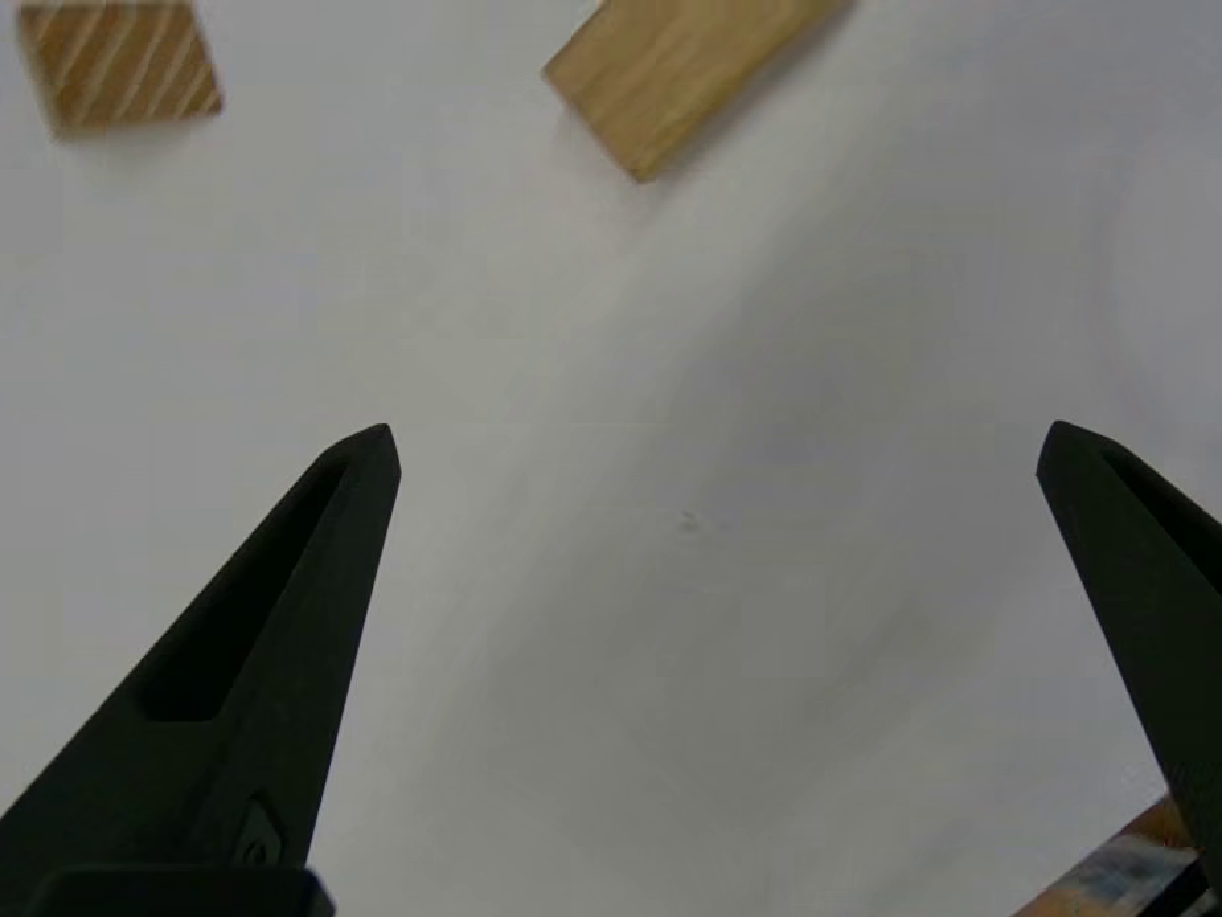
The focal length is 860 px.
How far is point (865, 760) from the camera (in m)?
0.26
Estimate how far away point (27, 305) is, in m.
0.24
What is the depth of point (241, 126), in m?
0.21
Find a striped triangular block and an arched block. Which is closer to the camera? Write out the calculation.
Striped triangular block: at (118, 65), depth ~ 20.5 cm
Arched block: at (689, 68), depth ~ 16.4 cm
Compare the depths: 16.4 < 20.5
Answer: arched block
